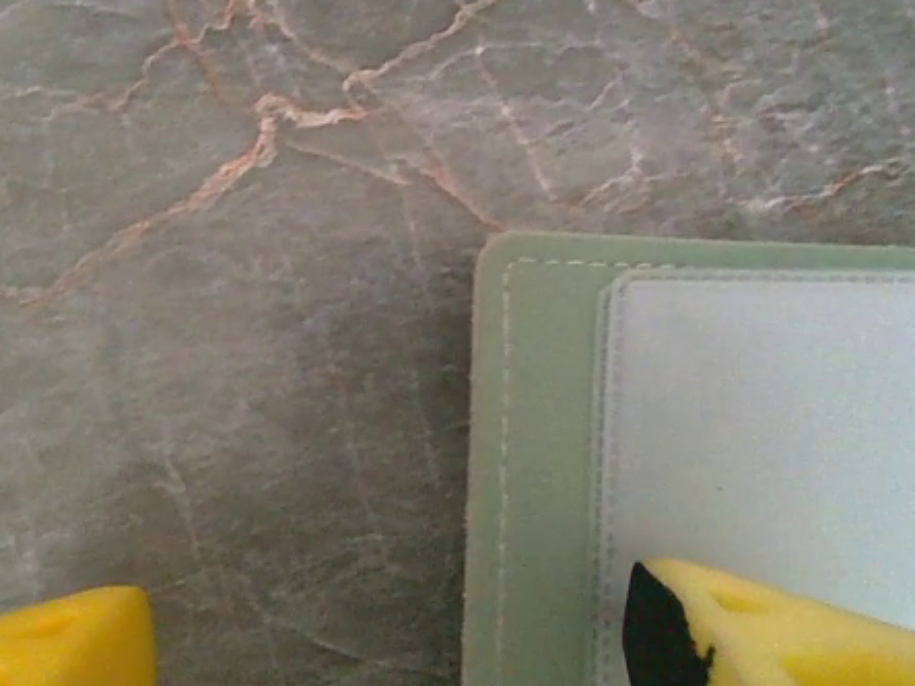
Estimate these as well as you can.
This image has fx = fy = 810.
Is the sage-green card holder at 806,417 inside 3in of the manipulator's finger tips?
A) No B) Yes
B
